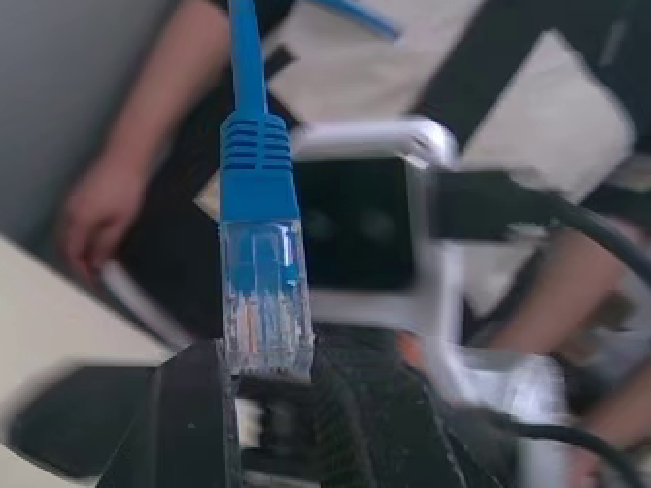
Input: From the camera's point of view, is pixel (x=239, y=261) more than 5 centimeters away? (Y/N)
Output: Y
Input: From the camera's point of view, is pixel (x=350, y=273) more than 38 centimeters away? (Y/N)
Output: N
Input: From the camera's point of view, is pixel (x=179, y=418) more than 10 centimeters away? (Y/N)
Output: N
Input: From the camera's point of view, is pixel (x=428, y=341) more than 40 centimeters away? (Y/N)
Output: N
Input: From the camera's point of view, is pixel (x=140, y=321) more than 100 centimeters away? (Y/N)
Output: N
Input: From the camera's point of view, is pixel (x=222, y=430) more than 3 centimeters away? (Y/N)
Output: Y
